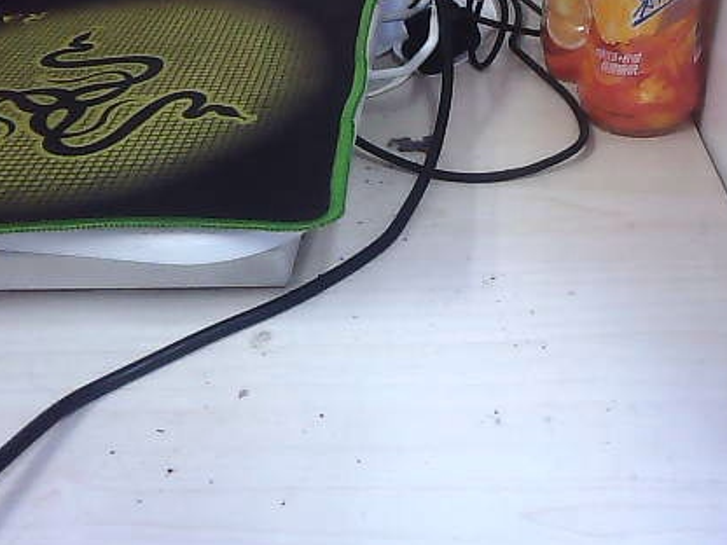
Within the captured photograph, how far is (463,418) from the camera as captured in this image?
11.19 inches

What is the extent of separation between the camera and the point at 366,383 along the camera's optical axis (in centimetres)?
30.3

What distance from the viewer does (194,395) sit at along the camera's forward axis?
308 mm

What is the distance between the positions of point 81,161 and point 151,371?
0.085m

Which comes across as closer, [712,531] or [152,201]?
[712,531]

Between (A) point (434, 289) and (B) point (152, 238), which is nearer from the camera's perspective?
(B) point (152, 238)

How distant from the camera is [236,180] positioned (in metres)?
0.299

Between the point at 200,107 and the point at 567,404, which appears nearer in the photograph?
the point at 567,404

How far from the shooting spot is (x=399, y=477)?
26.8 cm

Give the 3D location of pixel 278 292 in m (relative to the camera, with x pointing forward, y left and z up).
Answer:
(0.349, 0.036, -0.009)

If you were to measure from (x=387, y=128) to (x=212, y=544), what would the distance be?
270mm

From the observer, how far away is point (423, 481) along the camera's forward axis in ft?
0.871

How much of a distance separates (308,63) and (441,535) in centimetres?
21.8

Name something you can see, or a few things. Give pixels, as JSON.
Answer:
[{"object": "black cable", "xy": [231, 322]}]

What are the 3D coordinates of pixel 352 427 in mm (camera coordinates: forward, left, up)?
(287, 4, -55)

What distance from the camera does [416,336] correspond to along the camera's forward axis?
12.61 inches

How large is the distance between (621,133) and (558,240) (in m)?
0.106

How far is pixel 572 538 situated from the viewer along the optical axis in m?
0.243
